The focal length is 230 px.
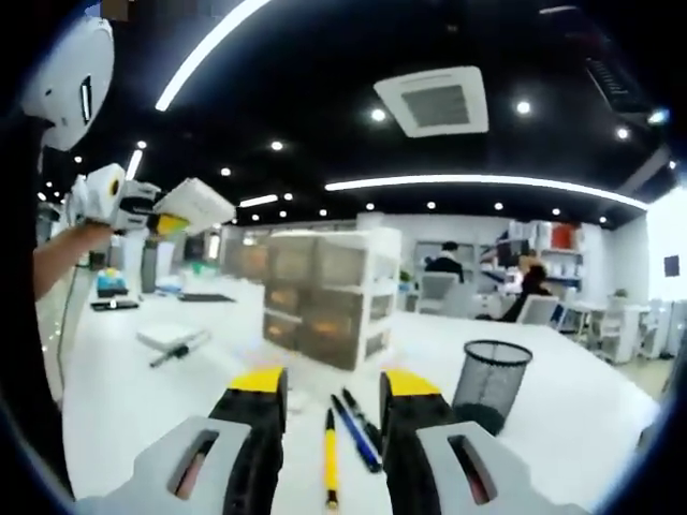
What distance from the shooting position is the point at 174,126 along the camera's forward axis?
7.220ft

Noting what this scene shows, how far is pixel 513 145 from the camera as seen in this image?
81.43 inches

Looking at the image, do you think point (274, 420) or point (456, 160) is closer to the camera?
point (274, 420)

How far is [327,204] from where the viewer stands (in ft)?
18.798

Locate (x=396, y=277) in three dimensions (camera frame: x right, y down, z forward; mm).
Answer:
(124, 24, 464)

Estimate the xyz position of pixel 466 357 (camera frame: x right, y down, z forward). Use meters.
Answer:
(0.141, 0.100, 0.205)

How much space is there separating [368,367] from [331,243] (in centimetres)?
22.9

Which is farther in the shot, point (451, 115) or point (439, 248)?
point (439, 248)

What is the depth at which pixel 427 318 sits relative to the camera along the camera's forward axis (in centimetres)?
92.4

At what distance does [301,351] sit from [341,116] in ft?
9.080

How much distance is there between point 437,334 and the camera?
0.643 metres

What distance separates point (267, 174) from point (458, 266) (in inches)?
148.29

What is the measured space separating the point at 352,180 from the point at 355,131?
4.920 feet

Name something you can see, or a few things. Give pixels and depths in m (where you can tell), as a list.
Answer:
- dark pen (177,350): 0.296 m
- blue pen (356,433): 0.182 m
- black mesh pen cup (492,382)
- yellow pen (330,456): 0.145 m

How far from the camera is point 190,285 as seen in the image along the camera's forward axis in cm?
106.0

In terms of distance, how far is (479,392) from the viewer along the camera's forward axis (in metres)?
0.172

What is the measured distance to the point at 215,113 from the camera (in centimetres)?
215.1

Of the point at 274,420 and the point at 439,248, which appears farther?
the point at 439,248
